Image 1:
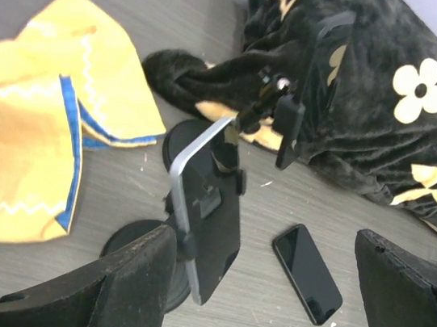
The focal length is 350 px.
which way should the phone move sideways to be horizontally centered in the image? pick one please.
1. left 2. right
1
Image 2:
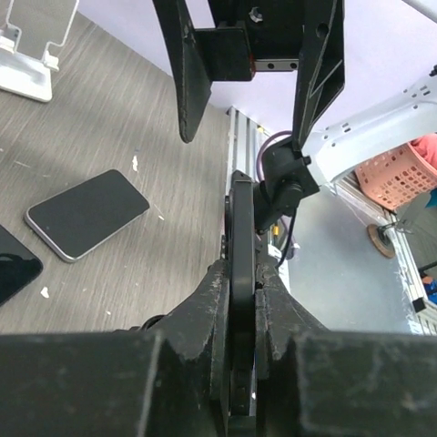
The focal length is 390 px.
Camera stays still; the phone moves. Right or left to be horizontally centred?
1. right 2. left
1
